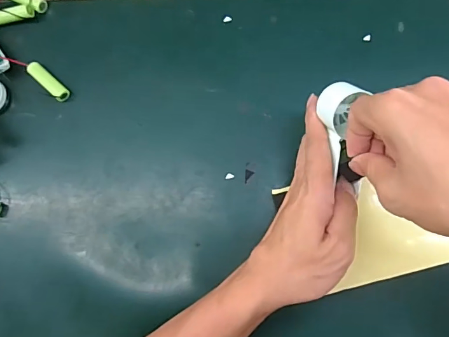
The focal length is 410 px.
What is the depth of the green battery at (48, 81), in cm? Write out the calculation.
Edges: (28, 63), (67, 100)
Actual size ≈ 5.6 cm
Apparent size = √((67 − 28)² + (100 − 63)²) = 54 px
Depth = focal length × actual size ÷ apparent size = 410 × 5.6 ÷ 54 = 42.5 cm
